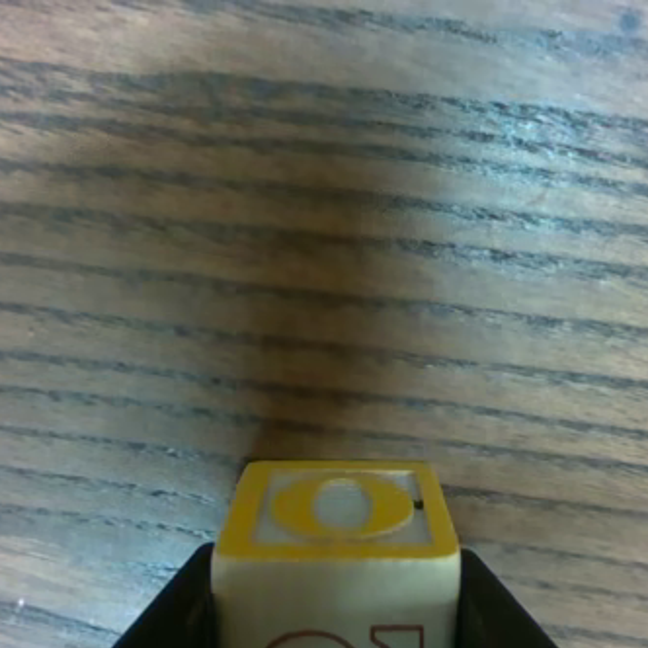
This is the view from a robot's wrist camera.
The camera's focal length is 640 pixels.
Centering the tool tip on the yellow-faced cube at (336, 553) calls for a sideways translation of 0.2 centimeters left.
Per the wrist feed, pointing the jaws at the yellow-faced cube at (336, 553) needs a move up.
